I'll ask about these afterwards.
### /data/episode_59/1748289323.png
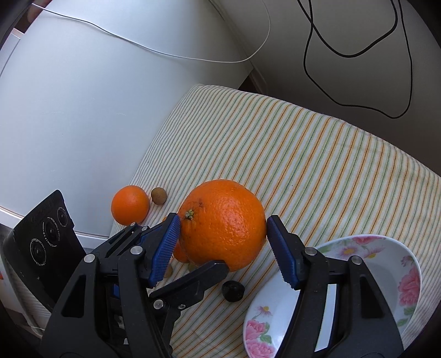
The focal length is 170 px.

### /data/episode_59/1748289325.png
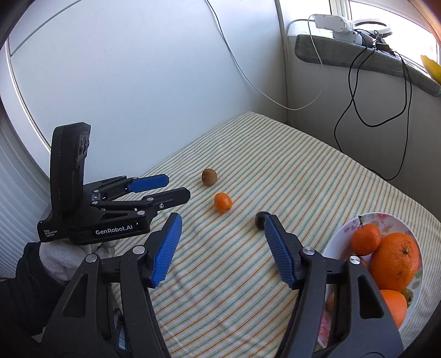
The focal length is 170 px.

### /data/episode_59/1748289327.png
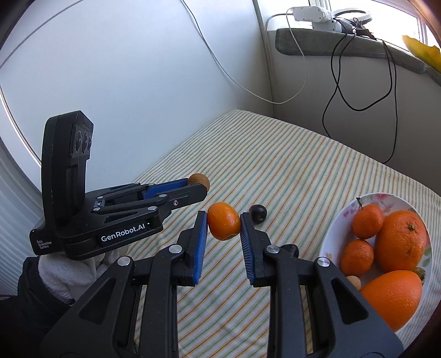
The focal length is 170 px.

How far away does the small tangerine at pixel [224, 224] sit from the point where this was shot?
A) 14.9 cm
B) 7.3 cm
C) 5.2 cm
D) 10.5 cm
D
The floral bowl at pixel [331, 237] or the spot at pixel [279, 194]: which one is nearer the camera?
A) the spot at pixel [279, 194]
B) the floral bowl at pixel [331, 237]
B
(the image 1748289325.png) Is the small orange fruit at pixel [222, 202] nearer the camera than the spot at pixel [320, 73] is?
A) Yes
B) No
A
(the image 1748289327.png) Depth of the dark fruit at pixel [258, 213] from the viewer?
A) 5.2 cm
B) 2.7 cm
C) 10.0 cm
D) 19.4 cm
D
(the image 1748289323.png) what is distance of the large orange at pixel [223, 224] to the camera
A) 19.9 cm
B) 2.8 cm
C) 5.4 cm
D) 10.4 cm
D
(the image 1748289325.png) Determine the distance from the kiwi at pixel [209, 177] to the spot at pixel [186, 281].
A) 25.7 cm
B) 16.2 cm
B
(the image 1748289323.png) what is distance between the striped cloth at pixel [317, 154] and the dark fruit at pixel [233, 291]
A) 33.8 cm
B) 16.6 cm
B
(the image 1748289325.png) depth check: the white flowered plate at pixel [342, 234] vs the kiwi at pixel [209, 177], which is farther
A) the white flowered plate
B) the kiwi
B
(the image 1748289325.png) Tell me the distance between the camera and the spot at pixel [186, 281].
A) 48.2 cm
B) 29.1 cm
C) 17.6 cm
C
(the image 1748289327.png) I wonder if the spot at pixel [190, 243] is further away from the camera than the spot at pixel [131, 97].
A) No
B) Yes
A
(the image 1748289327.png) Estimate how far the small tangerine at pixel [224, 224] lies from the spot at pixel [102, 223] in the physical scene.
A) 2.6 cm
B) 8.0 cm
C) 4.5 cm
B
